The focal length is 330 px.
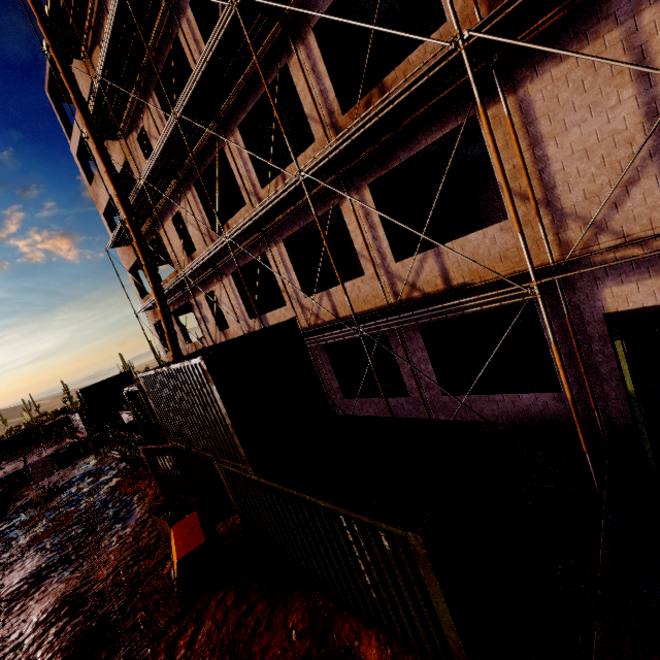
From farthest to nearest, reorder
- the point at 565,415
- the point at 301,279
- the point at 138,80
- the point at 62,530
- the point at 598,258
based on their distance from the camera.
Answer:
the point at 62,530, the point at 138,80, the point at 301,279, the point at 565,415, the point at 598,258

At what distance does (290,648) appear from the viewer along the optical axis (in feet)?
18.9

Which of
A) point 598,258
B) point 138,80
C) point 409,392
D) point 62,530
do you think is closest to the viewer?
point 598,258

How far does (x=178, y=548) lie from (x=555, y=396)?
9252 millimetres

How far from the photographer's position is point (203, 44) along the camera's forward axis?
35.7ft

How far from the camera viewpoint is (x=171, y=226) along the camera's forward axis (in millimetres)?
16516

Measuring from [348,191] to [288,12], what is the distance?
4513 mm

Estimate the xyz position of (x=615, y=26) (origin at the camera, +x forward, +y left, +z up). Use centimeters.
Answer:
(509, -440, 468)

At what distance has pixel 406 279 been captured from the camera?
28.6 feet

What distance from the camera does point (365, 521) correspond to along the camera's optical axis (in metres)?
4.35

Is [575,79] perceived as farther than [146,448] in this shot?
No

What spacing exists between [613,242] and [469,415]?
516 cm

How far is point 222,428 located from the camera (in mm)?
7070

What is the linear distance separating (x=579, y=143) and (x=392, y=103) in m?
3.38

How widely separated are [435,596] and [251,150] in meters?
12.6

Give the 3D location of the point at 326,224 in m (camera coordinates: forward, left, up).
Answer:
(14.49, 0.16, 4.64)

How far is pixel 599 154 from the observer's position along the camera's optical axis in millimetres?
5680

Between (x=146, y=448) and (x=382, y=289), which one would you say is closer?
(x=382, y=289)

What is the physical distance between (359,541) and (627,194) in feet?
23.5

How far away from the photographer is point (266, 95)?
1015 centimetres

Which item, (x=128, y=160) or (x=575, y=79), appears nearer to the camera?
(x=575, y=79)

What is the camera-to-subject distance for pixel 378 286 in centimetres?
959

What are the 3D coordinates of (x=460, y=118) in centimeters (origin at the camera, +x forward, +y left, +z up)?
(684, -270, 439)
